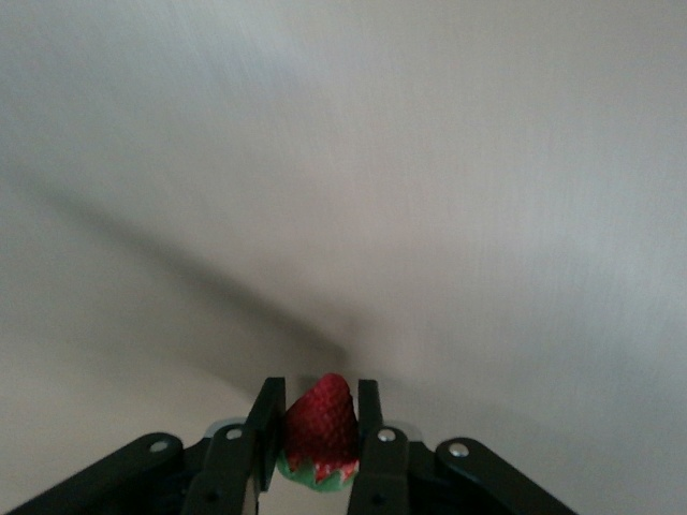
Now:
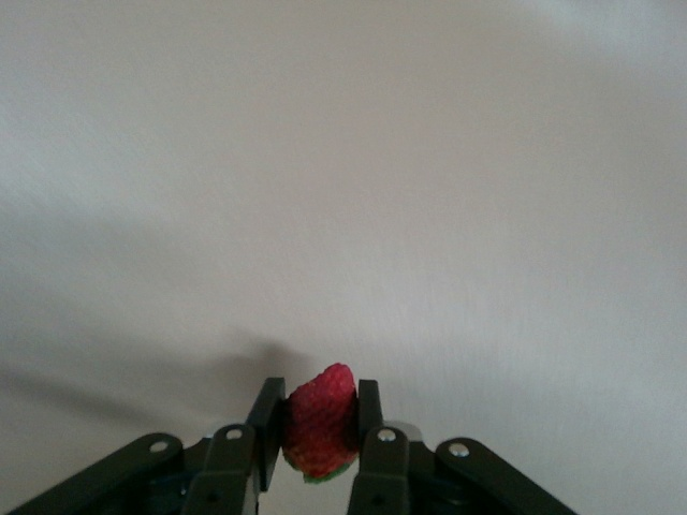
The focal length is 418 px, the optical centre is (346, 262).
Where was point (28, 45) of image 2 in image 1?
out of view
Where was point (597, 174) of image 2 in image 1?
out of view
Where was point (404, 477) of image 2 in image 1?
on the gripper
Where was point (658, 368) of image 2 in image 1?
out of view
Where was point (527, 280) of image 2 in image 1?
out of view
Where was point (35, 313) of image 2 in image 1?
[658, 82]
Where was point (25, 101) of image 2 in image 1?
out of view
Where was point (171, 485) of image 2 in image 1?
on the gripper
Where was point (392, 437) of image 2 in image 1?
on the gripper
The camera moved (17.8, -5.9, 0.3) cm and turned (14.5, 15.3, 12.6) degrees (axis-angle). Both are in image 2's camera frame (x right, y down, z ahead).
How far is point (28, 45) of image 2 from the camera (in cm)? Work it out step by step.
In image 1: out of view, so can't triangulate
Depth by eye: about 17.3 cm
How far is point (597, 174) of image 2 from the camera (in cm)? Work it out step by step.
In image 1: out of view, so can't triangulate
Depth by eye: about 23.4 cm
